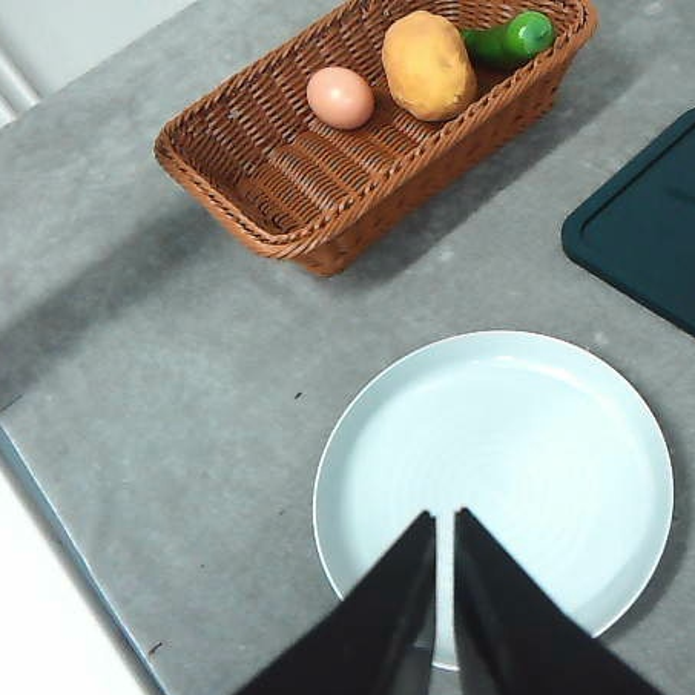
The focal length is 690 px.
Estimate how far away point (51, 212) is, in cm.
59.4
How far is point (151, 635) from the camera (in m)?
0.370
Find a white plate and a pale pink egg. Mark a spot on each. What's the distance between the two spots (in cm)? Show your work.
White plate: at (516, 428), depth ≈ 38.6 cm
Pale pink egg: at (339, 95), depth ≈ 51.4 cm
Difference across the image ≈ 26.3 cm
Depth difference = 51.4 - 38.6 = 12.8 cm
Straight-line distance = sqrt(difference across the image^2 + depth difference^2) = sqrt(26.3^2 + 12.8^2) = 29.2 cm
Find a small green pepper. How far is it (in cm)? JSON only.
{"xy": [502, 46], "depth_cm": 48.4}
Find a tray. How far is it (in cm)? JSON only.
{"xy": [660, 230], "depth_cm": 44.0}
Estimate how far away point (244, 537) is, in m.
0.391
